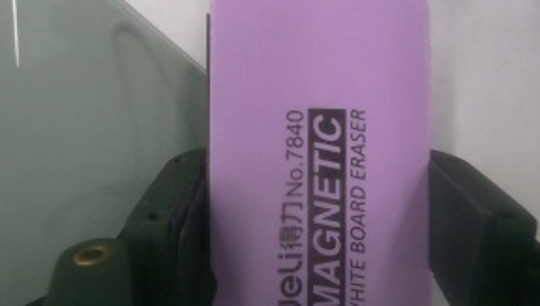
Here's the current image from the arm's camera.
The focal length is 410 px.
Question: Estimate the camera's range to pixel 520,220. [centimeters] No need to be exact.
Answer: 6 cm

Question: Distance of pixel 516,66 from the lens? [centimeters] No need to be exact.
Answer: 15 cm

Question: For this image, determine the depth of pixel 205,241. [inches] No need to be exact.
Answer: 3 in

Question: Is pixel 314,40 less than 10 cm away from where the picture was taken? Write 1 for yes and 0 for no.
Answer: 1

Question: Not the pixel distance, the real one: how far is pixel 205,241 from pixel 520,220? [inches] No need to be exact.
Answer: 2 in

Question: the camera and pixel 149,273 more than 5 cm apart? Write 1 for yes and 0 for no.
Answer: 1

